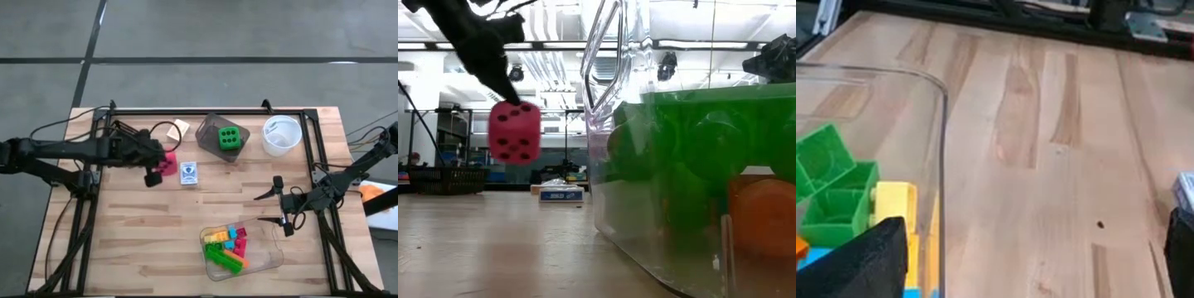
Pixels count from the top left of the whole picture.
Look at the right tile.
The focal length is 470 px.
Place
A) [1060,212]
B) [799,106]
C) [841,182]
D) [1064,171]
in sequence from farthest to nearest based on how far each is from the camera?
[799,106]
[1064,171]
[1060,212]
[841,182]

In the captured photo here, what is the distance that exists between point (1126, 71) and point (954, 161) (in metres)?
0.31

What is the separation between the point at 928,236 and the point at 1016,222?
2.65 inches

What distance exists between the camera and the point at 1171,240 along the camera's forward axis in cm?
10.2

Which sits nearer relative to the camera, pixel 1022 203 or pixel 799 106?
pixel 1022 203

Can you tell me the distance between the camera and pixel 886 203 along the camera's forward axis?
11.40 inches

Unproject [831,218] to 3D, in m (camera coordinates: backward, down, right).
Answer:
(-0.279, 0.041, -0.096)

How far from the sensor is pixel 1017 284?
0.985 feet

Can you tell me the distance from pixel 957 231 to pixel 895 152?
4.22 inches

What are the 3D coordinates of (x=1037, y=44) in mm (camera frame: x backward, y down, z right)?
(-659, -145, 58)

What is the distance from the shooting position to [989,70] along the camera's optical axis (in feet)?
1.87

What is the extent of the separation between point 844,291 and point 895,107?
1.343 feet

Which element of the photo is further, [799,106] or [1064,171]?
[799,106]

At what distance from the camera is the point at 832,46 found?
0.57 meters

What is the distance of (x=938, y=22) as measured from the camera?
68.7cm

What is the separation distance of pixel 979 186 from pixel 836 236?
0.14 meters

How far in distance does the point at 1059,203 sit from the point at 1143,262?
0.259 feet

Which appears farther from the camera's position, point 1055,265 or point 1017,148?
point 1017,148

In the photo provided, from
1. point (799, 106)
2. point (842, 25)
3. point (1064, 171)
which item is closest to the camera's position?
point (1064, 171)

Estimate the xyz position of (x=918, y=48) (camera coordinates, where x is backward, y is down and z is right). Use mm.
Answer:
(-601, -126, -96)

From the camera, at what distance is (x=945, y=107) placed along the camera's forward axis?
47.2 centimetres

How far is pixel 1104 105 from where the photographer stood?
525 millimetres

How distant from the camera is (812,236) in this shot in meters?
0.26
